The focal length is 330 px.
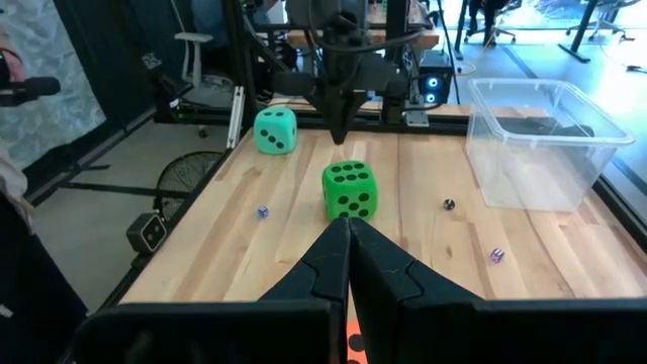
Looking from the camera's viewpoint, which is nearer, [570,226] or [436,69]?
[570,226]

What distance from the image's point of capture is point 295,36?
170.8 cm

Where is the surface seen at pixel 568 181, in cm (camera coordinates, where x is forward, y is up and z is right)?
(51.1, -0.6, 38.8)

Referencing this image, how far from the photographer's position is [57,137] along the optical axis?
2155 millimetres

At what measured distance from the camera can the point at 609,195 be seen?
55.2cm

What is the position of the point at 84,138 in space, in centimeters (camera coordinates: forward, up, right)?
(234.6, 28.9, -171.7)

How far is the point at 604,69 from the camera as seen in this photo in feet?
10.60

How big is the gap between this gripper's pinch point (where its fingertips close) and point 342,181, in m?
0.41

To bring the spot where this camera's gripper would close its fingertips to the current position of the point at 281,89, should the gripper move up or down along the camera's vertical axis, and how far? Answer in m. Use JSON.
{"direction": "up", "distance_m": 0.129}

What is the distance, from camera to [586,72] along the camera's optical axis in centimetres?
317.5

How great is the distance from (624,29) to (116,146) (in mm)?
5391

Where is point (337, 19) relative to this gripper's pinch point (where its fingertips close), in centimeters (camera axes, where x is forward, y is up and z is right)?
(25.5, 19.5, 0.6)

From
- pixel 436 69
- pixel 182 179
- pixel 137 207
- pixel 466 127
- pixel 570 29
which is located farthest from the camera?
pixel 570 29

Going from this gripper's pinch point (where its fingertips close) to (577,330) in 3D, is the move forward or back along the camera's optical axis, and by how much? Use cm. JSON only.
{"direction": "back", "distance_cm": 7.3}

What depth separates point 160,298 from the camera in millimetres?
440

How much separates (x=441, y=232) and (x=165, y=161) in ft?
7.26

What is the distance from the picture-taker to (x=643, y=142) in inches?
85.57

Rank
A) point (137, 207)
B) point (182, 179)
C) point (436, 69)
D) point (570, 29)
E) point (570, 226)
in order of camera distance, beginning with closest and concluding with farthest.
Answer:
point (570, 226), point (182, 179), point (137, 207), point (436, 69), point (570, 29)

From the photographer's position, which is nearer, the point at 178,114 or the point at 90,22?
the point at 178,114

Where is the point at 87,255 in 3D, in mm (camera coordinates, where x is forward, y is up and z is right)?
(1600, -381, -1156)

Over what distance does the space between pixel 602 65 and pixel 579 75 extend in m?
0.47

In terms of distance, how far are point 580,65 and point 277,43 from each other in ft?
10.83

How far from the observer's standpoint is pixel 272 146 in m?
0.72

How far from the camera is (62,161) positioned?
2.20 m

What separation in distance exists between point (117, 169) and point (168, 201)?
1.01 metres

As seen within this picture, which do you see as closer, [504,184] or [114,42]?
[504,184]

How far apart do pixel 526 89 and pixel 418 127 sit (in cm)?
23.0
